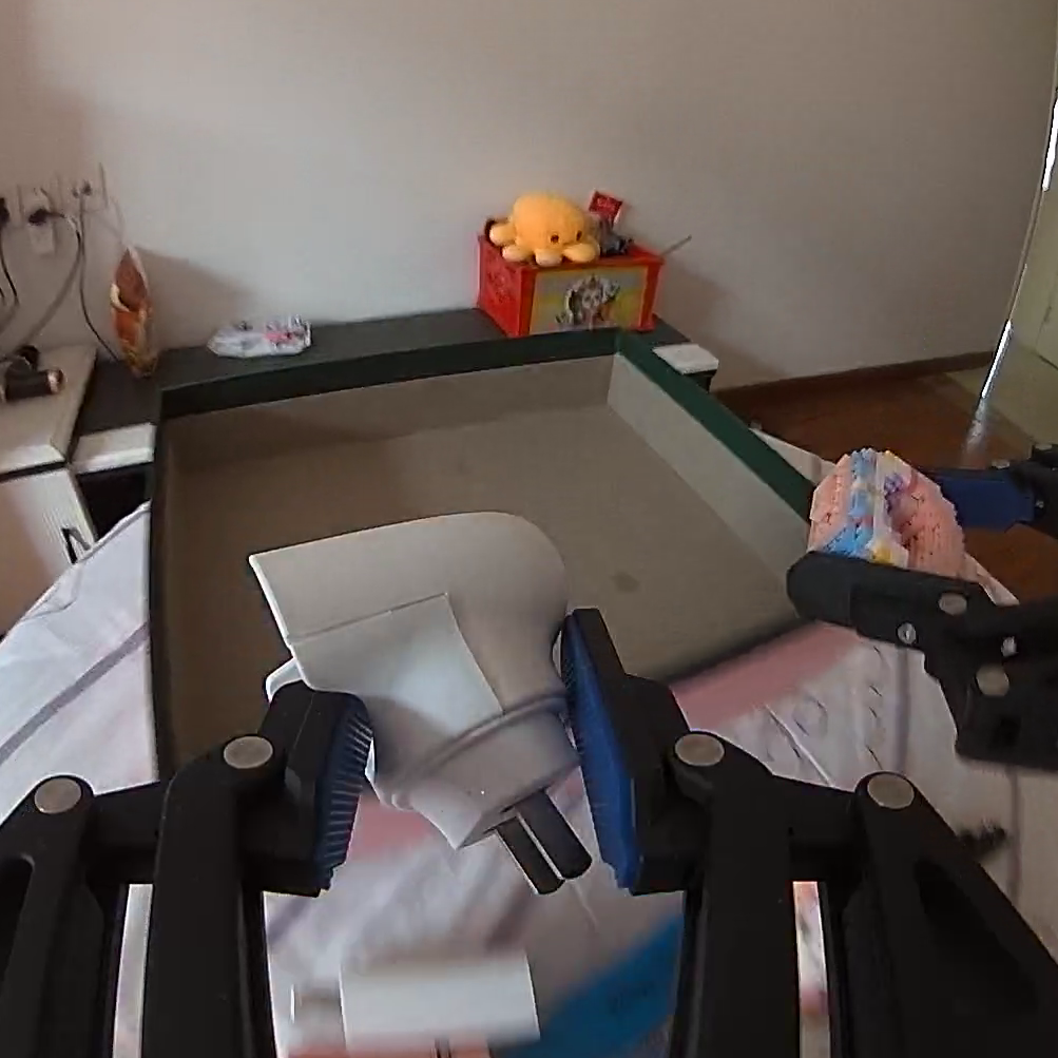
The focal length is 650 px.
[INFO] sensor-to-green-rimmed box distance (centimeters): 33
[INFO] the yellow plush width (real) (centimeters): 19
